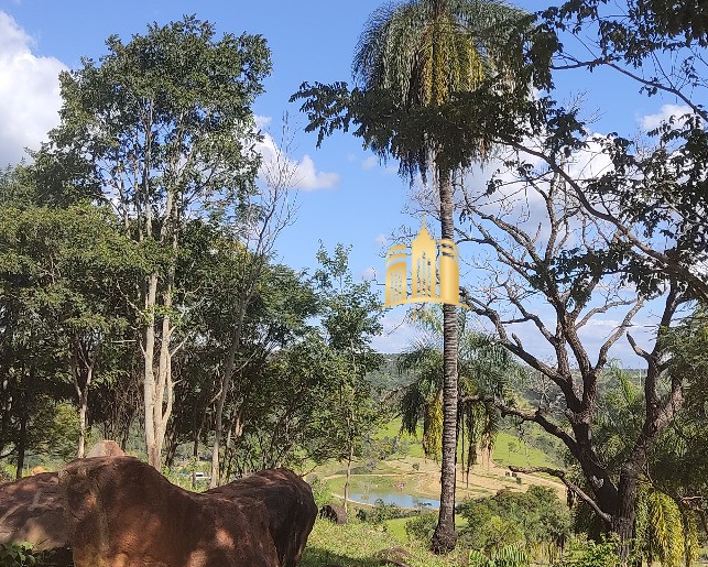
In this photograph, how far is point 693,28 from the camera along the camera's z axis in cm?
738

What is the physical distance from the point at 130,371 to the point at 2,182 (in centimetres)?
895

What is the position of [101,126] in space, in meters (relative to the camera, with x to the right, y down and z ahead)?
(-7.67, -4.86, 25.76)

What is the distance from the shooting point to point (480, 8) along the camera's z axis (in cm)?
1763

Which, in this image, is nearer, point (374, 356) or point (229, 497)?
point (229, 497)

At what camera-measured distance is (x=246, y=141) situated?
1006 inches

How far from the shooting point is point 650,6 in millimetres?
7912

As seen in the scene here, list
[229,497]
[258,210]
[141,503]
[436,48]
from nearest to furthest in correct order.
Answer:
[141,503] → [229,497] → [436,48] → [258,210]

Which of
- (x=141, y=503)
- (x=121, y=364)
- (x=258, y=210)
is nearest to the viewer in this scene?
(x=141, y=503)

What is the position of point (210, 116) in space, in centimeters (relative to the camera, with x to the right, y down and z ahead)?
(-436, -518, 2556)

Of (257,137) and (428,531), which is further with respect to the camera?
(428,531)

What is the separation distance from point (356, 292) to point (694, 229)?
64.2ft

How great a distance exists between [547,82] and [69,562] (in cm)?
887

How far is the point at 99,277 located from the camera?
25325 mm

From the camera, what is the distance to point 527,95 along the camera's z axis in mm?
8357

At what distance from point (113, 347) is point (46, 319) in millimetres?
2706

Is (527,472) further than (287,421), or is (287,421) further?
(287,421)

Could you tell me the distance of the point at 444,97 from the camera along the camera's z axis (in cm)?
1662

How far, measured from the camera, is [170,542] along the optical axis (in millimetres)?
9141

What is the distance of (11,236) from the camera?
26035 mm

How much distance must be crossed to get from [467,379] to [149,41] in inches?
550

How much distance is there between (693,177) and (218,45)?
64.9ft

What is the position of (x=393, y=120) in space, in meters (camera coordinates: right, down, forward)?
(0.42, -1.68, 8.38)
